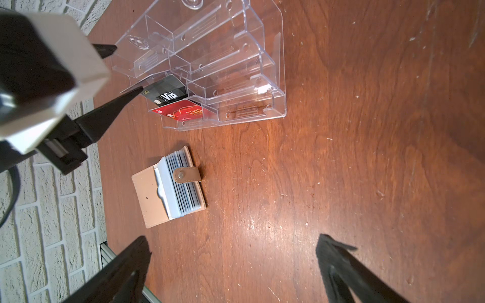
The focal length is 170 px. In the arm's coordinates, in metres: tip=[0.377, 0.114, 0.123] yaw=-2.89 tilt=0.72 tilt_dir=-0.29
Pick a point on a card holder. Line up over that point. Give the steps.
Card holder: pixel (147, 199)
Spot straight below the gripper: (298, 189)
Error right in the image ≈ -0.275 m
Error up in the image ≈ -0.071 m
Image right, in the arm's axes = (cos(yaw), sin(yaw)) = (cos(-2.89), sin(-2.89)) = (-0.969, -0.249)
Image up, in the arm's axes = (-sin(yaw), cos(yaw)) = (0.249, -0.969)
Move = error right × image right + error up × image up = -0.275 × (-0.969, -0.249) + (-0.071) × (0.249, -0.969) = (0.249, 0.137) m
Goal = tip + move = (0.377, 0.114) + (0.249, 0.137) = (0.626, 0.251) m
Distance to move = √(0.249² + 0.137²) = 0.284 m
Lined up already (within 0.02 m)? 0.284 ≥ 0.02, so no
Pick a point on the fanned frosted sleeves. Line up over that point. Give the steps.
Fanned frosted sleeves: pixel (183, 199)
Spot straight below the gripper: (298, 189)
Error right in the image ≈ -0.168 m
Error up in the image ≈ -0.046 m
Image right, in the arm's axes = (cos(yaw), sin(yaw)) = (cos(-2.89), sin(-2.89)) = (-0.969, -0.249)
Image up, in the arm's axes = (-sin(yaw), cos(yaw)) = (0.249, -0.969)
Move = error right × image right + error up × image up = -0.168 × (-0.969, -0.249) + (-0.046) × (0.249, -0.969) = (0.151, 0.086) m
Goal = tip + move = (0.377, 0.114) + (0.151, 0.086) = (0.528, 0.200) m
Distance to move = √(0.151² + 0.086²) = 0.174 m
Lined up already (within 0.02 m)? 0.174 ≥ 0.02, so no
